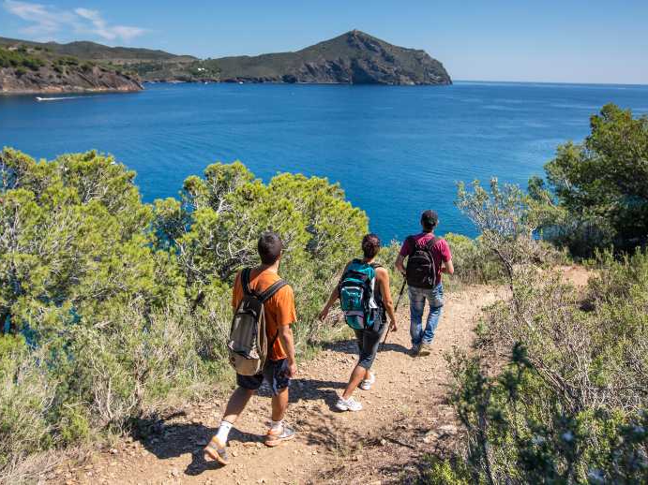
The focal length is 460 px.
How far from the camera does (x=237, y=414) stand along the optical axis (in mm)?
4045

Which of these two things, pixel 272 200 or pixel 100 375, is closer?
pixel 100 375

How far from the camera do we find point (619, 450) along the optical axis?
2229 mm

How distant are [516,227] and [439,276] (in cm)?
497

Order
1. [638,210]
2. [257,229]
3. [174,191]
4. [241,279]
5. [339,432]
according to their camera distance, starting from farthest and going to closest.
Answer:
1. [174,191]
2. [638,210]
3. [257,229]
4. [339,432]
5. [241,279]

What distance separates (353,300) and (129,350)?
248 centimetres

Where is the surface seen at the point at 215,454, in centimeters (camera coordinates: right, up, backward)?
(-93, -181, -392)

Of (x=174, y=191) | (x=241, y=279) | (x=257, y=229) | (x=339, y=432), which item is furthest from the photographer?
(x=174, y=191)

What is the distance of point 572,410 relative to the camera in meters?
3.19

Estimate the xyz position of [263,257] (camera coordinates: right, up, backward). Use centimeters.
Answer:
(-51, -13, -387)

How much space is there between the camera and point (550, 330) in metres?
4.25

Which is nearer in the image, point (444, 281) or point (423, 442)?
point (423, 442)

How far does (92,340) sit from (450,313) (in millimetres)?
6222

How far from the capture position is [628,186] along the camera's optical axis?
52.8ft

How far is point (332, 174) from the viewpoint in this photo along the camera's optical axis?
37784mm

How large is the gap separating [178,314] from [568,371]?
4.44 metres

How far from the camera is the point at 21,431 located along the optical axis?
385 cm

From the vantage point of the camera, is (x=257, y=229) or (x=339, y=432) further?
(x=257, y=229)

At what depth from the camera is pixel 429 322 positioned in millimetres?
6594

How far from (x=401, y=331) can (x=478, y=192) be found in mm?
4262

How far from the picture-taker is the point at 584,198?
17.7 metres

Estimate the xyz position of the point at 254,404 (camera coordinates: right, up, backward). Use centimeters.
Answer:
(-78, -180, -515)

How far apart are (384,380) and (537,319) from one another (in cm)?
225
